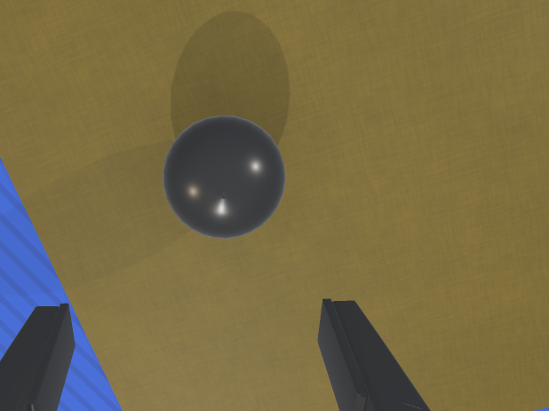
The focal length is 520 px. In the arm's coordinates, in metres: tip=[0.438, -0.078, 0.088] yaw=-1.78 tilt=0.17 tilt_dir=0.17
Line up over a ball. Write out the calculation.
Ball: at (224, 177)
Spot straight below the gripper: (209, 193)
Gap right in the image ~ 0.006 m
Gap up in the image ~ 0.006 m
Image right, in the arm's axes = (cos(yaw), sin(yaw)) = (cos(-1.78), sin(-1.78)) = (-0.208, -0.978)
Image up, in the arm's axes = (-sin(yaw), cos(yaw)) = (0.978, -0.208)
Move = gap right * image right + gap up * image up = 0.006 * (-0.208, -0.978) + 0.006 * (0.978, -0.208) = (0.005, -0.007) m
Target = tip + move = (0.438, -0.078) + (0.005, -0.007) = (0.443, -0.085) m
Distance to move = sqrt(0.005**2 + (-0.007)**2) = 0.009 m
Lined up already (within 0.02 m)? 0.009 < 0.02, so yes
